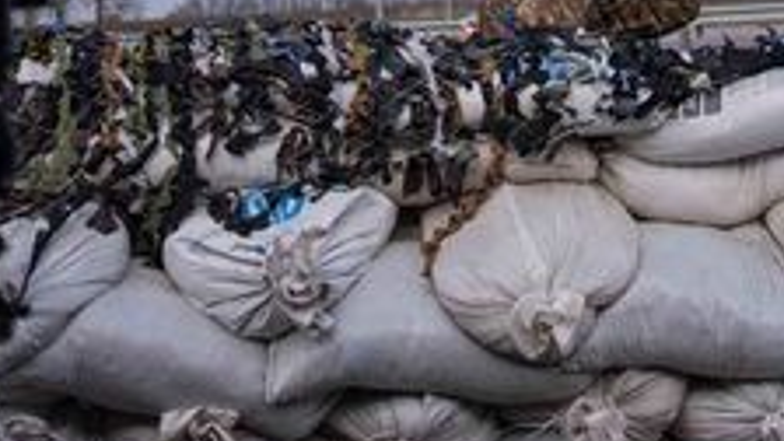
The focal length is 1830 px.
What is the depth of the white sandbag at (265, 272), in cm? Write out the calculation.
Opposite edges: (162, 263), (395, 228)
Real span ≈ 40.0 cm
Apparent span = √((395 - 162)² + (263 - 228)²) = 236 px
Distance from the camera = focal length × real span / apparent span = 1830 × 40.0 / 236 = 310.2 cm
